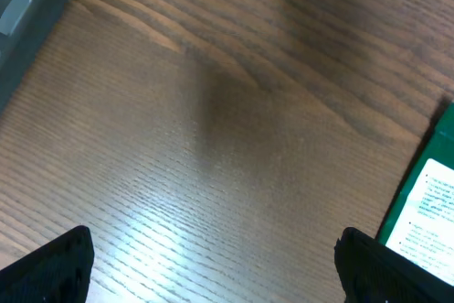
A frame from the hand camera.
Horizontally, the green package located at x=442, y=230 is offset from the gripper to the right.
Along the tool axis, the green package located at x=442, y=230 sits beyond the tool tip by 0.083 m.
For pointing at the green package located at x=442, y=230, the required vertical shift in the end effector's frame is down.
